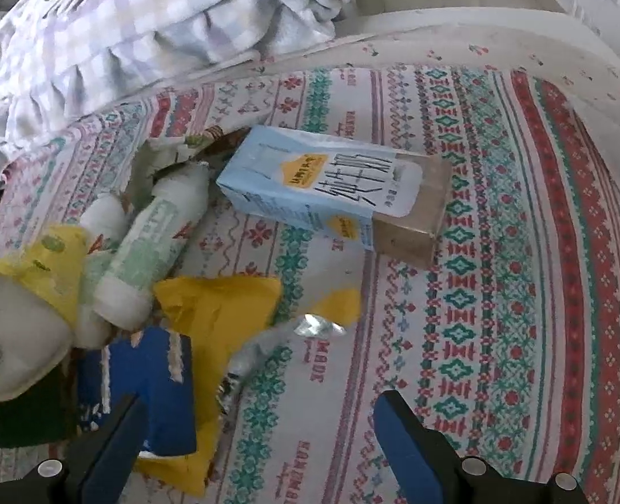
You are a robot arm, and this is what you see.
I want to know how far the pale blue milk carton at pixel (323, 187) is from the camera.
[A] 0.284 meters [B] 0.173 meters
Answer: B
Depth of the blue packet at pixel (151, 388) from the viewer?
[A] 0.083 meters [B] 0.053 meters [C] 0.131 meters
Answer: C
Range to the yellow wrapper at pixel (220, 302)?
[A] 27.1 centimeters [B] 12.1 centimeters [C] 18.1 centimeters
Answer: C
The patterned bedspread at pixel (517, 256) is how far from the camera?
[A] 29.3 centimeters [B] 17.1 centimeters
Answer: B
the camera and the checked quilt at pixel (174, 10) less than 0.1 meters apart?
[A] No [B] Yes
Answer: A
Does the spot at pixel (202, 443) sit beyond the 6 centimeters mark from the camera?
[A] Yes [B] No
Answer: A
